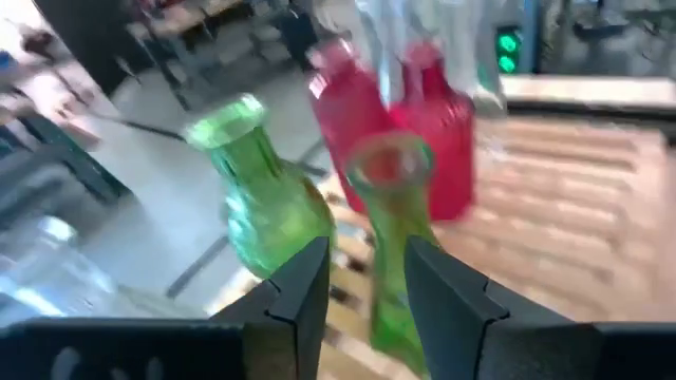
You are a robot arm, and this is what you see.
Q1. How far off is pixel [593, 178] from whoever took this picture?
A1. 25.8 cm

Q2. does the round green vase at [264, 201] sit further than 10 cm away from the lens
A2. Yes

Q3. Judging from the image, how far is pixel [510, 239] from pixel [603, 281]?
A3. 5.7 cm

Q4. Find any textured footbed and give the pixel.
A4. No textured footbed in view, so I can't say.

